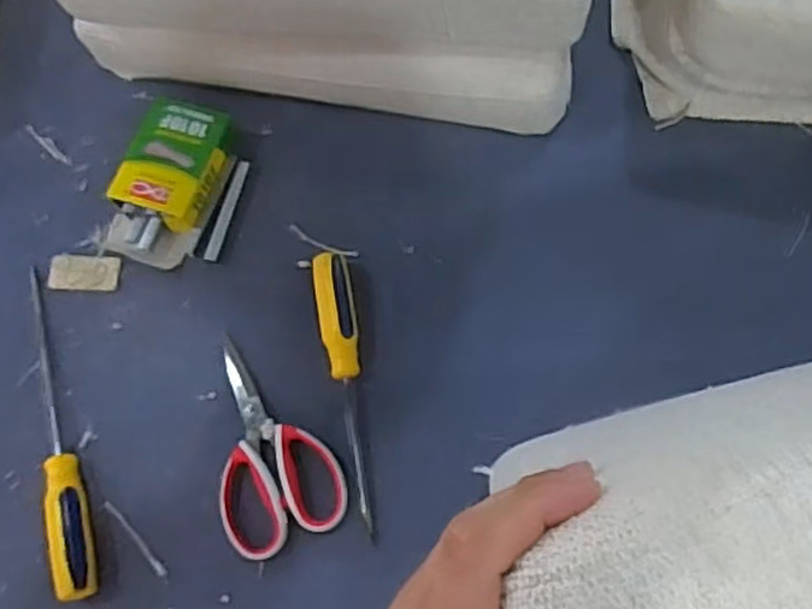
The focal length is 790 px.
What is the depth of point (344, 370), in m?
0.65
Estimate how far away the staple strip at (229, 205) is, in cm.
73.1
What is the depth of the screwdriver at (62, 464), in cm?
65.9
